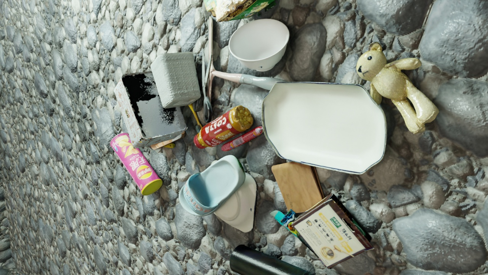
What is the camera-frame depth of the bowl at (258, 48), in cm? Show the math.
Opposite edges: (228, 45), (287, 45)
True size parallel to the image plane ~ 11.6 cm
Size in pixels = 287 - 228 = 59 px
Focal length ~ 350 px
Distance = focal length * true size / size in pixels = 350 * 11.6 / 59 = 68.8 cm
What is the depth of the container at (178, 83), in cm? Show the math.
Opposite edges: (170, 53), (180, 106)
True size parallel to the image plane ~ 13.3 cm
Size in pixels = sqrt((180 - 170)**2 + (106 - 53)**2) = 54 px
Distance = focal length * true size / size in pixels = 350 * 13.3 / 54 = 86.2 cm
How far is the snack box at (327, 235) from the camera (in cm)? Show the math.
Opposite edges: (311, 207), (349, 258)
True size parallel to the image plane ~ 12.3 cm
Size in pixels = sqrt((349 - 311)**2 + (258 - 207)**2) = 64 px
Distance = focal length * true size / size in pixels = 350 * 12.3 / 64 = 67.3 cm
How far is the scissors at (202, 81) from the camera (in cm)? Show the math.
Opposite edges: (202, 49), (205, 123)
True size parallel to the image plane ~ 17.9 cm
Size in pixels = sqrt((205 - 202)**2 + (123 - 49)**2) = 74 px
Distance = focal length * true size / size in pixels = 350 * 17.9 / 74 = 84.7 cm
